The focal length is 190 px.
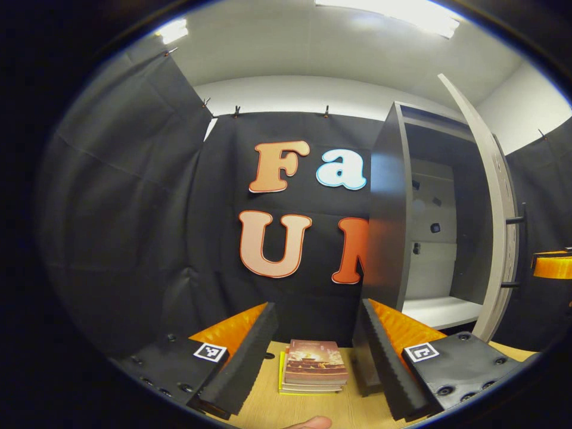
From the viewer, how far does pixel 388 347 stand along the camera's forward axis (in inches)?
2.60

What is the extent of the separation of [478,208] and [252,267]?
89.6 cm

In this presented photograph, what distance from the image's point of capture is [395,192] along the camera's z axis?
372mm

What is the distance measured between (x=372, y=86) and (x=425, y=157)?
1865mm

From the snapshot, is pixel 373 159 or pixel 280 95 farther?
pixel 280 95

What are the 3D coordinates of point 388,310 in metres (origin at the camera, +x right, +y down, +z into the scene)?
(0.072, 0.082, 0.109)

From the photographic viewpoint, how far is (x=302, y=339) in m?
0.669

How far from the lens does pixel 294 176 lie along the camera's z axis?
82.2cm

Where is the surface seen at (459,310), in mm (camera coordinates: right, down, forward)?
(462, 314, 295)

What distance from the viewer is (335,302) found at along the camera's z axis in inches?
26.13

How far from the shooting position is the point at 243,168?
0.888 metres

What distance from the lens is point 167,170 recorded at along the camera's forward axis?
703 millimetres

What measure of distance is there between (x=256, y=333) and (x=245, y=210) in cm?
75.8

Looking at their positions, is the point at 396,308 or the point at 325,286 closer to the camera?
the point at 396,308

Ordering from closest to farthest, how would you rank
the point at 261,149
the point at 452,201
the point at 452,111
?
the point at 452,201 → the point at 261,149 → the point at 452,111

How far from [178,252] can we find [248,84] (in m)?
2.141

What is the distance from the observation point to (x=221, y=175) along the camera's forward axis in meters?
0.881

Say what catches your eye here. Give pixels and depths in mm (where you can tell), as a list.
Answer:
- bare white shelf floor (440, 310): 337 mm
- dark grey cabinet (386, 226): 413 mm
- wooden table (273, 411)
